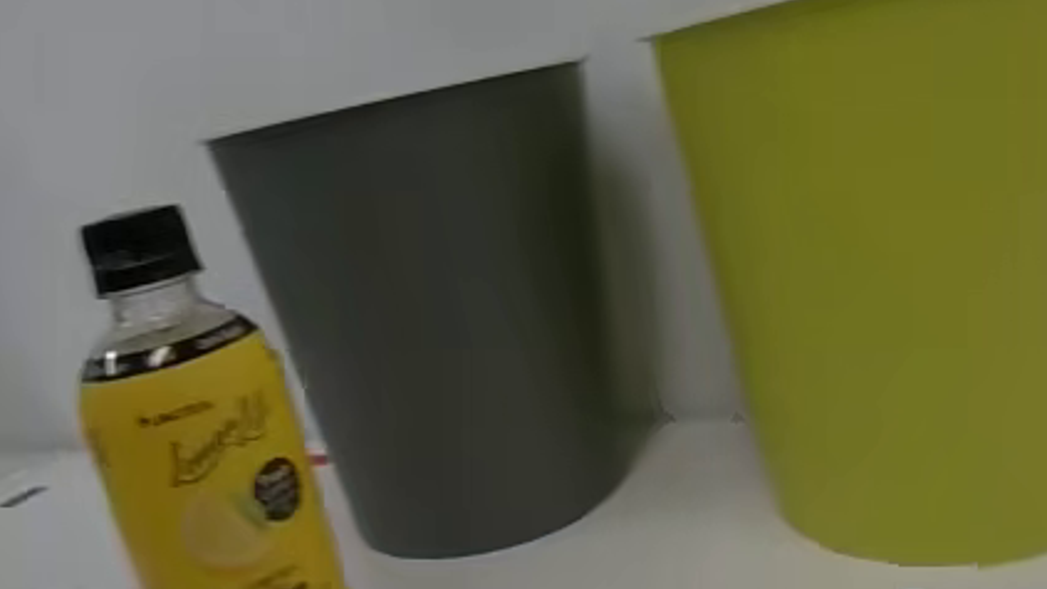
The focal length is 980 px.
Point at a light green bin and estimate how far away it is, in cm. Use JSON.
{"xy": [926, 261], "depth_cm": 35.6}
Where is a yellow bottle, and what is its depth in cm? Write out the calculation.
Position in the image: (226, 563)
Edges: (129, 554), (320, 493)
Span in the image = √((320 − 129)² + (554 − 493)²) = 201 px
Real span ≈ 5.9 cm
Distance from the camera = focal length × real span ÷ span in the image = 980 × 5.9 ÷ 201 = 28.8 cm
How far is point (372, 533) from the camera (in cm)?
52.2
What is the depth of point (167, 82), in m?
0.692
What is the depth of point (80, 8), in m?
0.700
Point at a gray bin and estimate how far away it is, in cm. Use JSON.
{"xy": [431, 300], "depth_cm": 44.9}
